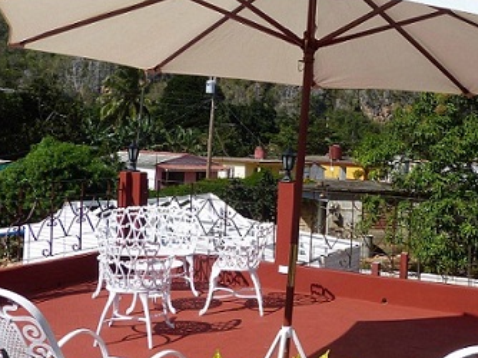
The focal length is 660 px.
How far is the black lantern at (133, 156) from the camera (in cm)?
790.2
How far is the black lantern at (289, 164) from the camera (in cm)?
729.7
